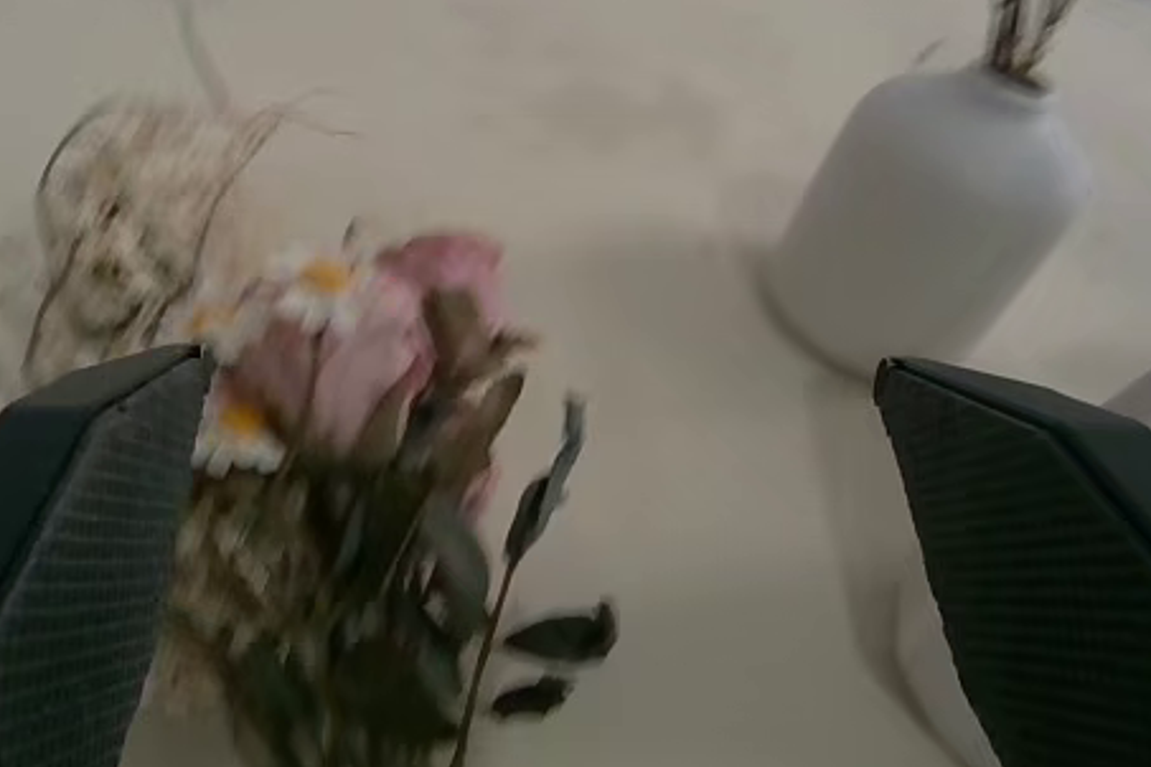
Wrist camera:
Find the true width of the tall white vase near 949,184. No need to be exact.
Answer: 7 cm
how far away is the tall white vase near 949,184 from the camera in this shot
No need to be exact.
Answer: 28 cm
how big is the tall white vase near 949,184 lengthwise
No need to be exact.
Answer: 10 cm
